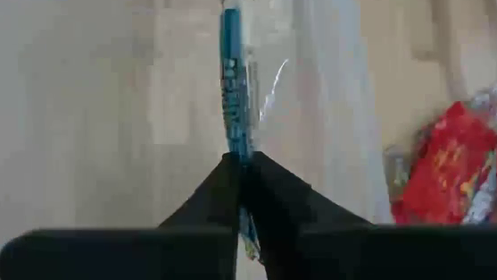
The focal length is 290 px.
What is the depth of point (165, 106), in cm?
16.5
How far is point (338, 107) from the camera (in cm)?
18.9
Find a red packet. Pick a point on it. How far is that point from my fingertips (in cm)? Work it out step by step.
Where the fingertips would meet: pixel (246, 169), depth ≈ 10.9 cm
Red packet: pixel (451, 171), depth ≈ 18.7 cm
Forward = object depth - fingertip depth = 18.7 - 10.9 = 7.8 cm
Right of the fingertips ≈ 14.2 cm
Down from the fingertips ≈ 1.5 cm
Total distance = sqrt(forward^2 + right^2 + down^2) = sqrt(7.8^2 + 14.2^2 + 1.5^2) = 16.3 cm
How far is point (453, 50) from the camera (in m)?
0.219
